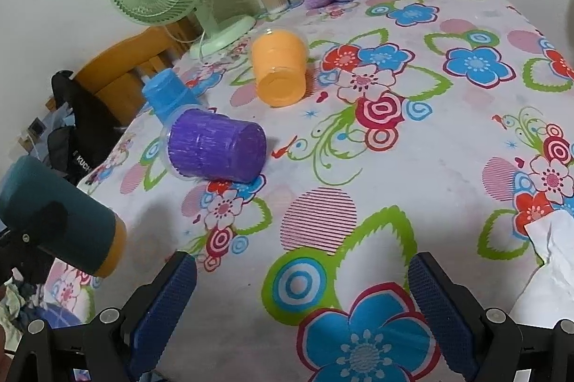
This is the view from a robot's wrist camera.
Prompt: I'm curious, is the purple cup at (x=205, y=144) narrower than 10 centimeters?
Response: yes

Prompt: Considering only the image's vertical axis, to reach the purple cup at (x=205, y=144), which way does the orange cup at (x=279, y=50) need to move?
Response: down

